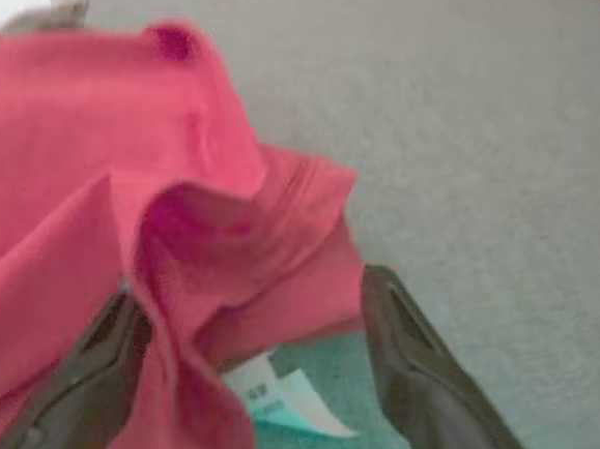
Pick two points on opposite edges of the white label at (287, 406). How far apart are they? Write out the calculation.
True span ≈ 1.5 cm
Edge pixels: (267, 423), (312, 385)
Apparent span = sqrt((312 - 267)^2 + (423 - 385)^2) = 59 px
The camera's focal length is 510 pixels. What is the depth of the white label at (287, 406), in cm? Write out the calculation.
Distance from the camera = focal length * true span / apparent span = 510 * 1.5 / 59 = 13.0 cm
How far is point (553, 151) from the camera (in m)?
0.201
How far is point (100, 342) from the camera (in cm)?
8.8
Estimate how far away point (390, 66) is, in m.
0.231
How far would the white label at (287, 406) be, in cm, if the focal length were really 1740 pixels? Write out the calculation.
Distance from the camera = focal length * true span / apparent span = 1740 * 1.5 / 59 = 44.2 cm
